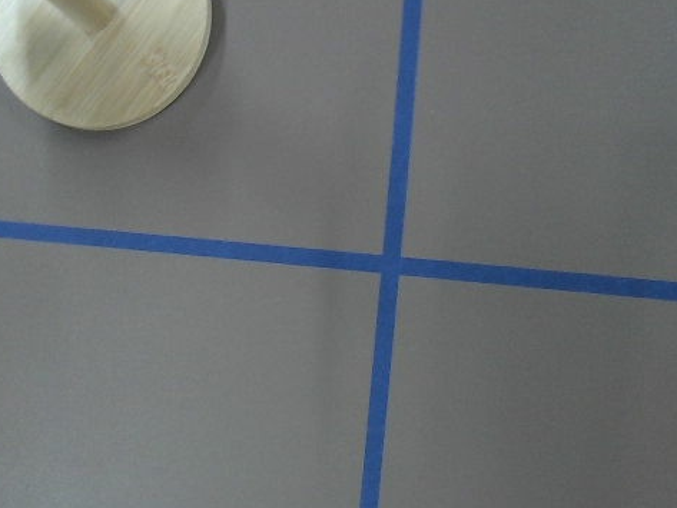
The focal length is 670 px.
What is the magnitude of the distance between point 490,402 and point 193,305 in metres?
0.17

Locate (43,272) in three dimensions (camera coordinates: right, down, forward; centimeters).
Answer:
(-16.9, 1.1, 37.3)

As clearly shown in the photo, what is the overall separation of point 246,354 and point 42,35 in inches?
8.21

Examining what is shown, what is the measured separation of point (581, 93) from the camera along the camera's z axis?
0.36m

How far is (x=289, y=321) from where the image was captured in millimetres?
364

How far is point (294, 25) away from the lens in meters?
0.37

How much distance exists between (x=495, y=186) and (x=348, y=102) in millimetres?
91

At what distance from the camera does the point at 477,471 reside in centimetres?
35.6

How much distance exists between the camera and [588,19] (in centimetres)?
36.0

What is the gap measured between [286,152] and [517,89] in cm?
12.6

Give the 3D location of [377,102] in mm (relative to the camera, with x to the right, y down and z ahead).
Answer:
(21, -82, 365)

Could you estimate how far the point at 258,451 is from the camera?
0.36m

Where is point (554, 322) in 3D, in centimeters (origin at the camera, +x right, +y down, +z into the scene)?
(11.4, 3.6, 35.6)

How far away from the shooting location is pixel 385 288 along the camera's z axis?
36.2cm

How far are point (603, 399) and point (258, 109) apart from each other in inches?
9.48

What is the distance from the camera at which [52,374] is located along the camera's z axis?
0.37 m

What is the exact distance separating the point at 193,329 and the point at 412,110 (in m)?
0.17

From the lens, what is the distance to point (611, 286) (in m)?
0.35
